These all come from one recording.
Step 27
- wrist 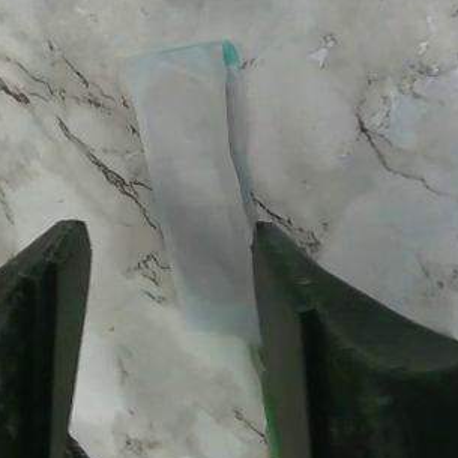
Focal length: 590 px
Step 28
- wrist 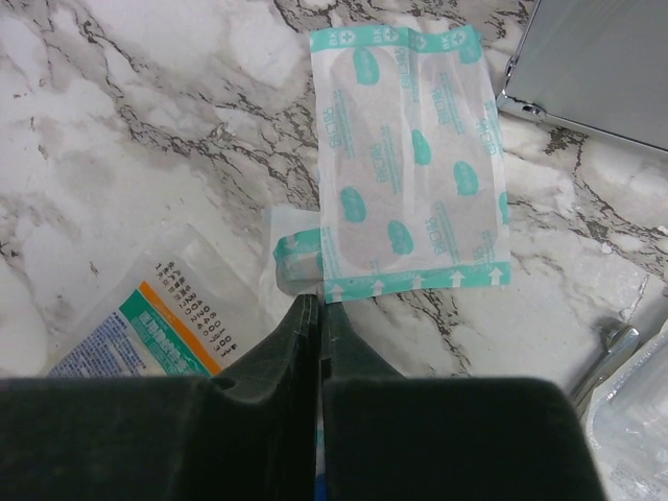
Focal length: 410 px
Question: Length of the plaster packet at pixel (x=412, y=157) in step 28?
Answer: 0.09 m

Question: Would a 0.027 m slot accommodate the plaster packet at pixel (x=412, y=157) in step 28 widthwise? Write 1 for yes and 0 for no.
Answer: 0

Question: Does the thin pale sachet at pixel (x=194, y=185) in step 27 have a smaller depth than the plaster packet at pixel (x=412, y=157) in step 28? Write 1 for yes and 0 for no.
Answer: 0

